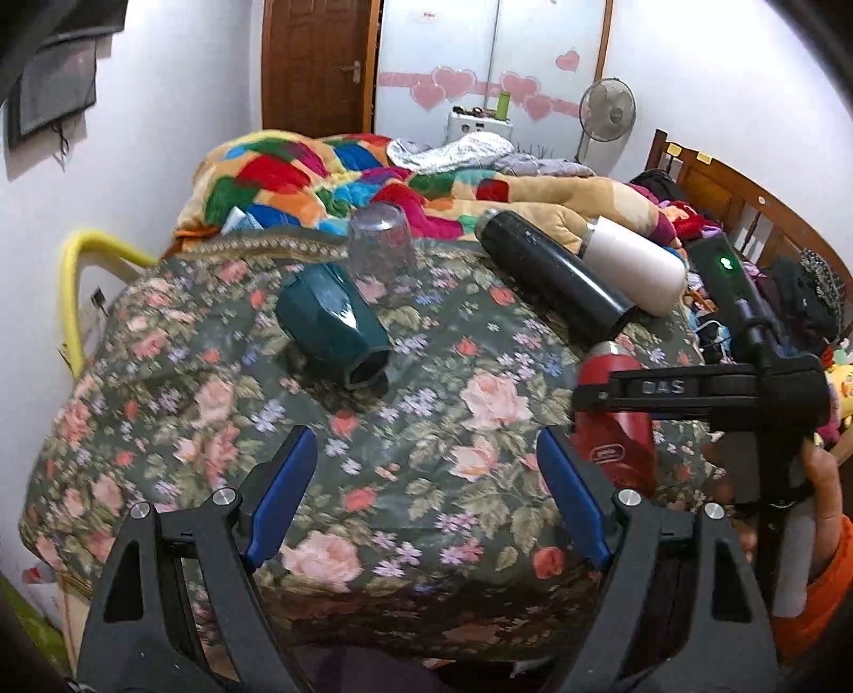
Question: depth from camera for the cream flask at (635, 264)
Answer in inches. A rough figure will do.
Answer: 12 in.

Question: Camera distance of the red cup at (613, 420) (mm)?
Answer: 173 mm.

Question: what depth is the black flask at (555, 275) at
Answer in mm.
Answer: 295 mm.

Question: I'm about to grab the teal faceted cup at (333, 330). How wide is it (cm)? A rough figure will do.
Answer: 6 cm.

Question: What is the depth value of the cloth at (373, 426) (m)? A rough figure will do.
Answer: 0.23 m.

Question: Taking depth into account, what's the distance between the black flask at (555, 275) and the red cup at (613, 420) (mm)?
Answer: 166 mm.

